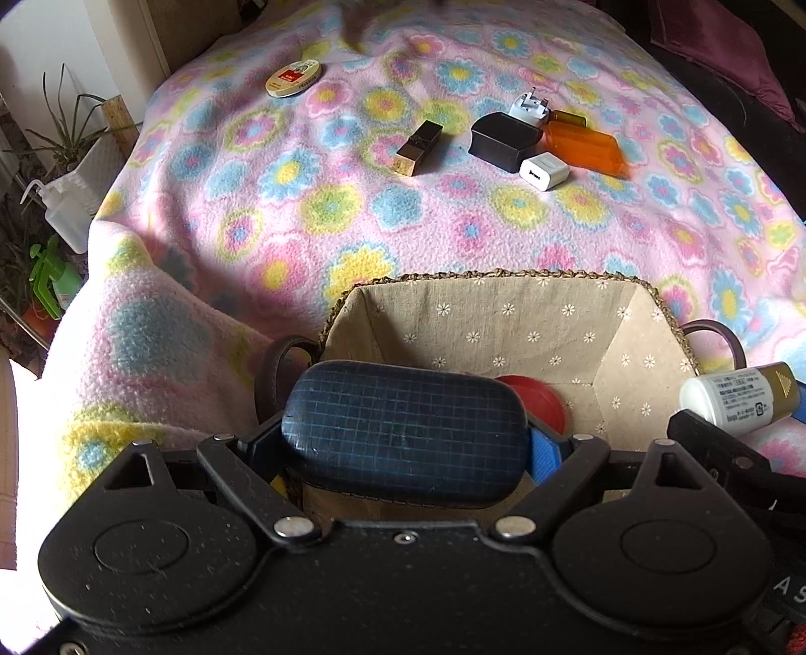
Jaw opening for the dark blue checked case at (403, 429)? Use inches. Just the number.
1.7
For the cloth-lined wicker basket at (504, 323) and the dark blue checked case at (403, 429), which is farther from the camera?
cloth-lined wicker basket
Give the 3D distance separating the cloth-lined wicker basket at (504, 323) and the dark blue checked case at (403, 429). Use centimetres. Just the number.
17.1
